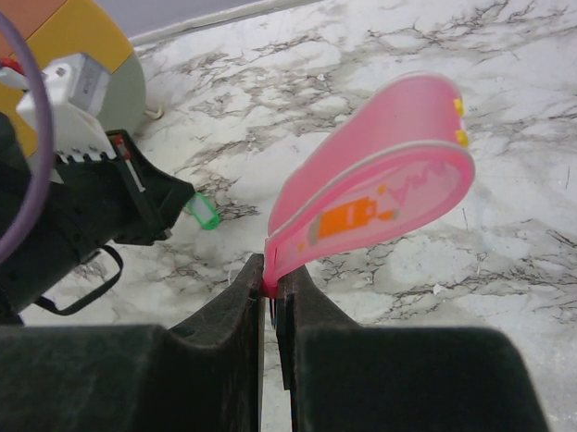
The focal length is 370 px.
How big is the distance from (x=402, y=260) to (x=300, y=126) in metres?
0.195

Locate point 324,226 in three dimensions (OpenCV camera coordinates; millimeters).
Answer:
(9, 3, 92)

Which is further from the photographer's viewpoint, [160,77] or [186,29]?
[186,29]

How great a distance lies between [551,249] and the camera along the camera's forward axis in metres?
0.269

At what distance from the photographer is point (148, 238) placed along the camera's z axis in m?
0.316

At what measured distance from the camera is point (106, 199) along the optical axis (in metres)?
0.280

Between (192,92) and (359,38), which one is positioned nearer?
(359,38)

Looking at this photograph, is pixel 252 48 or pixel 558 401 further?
pixel 252 48

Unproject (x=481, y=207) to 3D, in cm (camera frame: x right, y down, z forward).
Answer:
(16.1, -0.7, 30.2)

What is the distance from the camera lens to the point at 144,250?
0.426 meters

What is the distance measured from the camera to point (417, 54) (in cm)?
39.8

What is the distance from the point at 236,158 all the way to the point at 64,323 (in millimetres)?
280

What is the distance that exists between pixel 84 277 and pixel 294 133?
12.14 inches

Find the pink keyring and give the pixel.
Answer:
(382, 191)

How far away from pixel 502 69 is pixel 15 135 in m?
0.399

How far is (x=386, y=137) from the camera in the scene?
0.233 ft

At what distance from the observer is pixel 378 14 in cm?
44.8

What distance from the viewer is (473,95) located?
34.9cm
